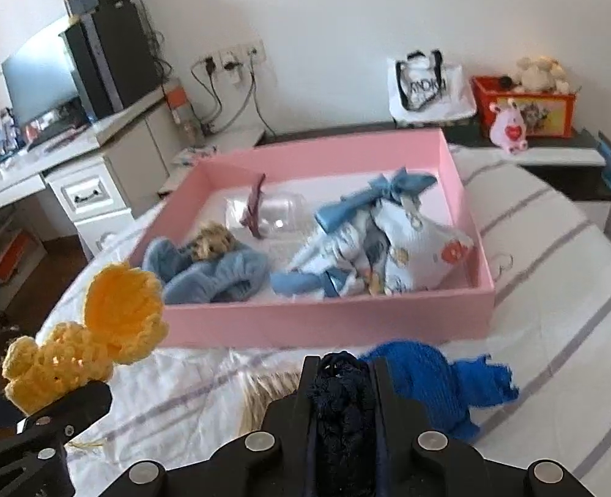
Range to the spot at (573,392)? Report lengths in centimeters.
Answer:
Somewhere near 17.4cm.
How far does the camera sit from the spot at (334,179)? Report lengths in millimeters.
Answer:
It's 424mm away.
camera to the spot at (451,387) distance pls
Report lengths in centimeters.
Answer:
Looks like 16.7cm.
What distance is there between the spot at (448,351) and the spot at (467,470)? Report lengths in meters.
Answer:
Looks like 0.177m.
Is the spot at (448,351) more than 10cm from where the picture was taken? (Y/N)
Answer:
Y
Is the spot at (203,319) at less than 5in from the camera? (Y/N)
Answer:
N
